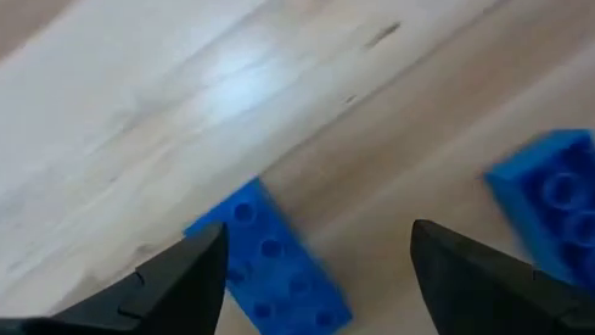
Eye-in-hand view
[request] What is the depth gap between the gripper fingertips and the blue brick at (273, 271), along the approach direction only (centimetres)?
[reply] 2.8 centimetres.
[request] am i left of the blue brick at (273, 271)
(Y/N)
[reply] N.
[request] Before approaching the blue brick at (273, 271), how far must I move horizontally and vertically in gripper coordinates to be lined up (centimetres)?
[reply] Left 1.4 centimetres; down 2.9 centimetres.
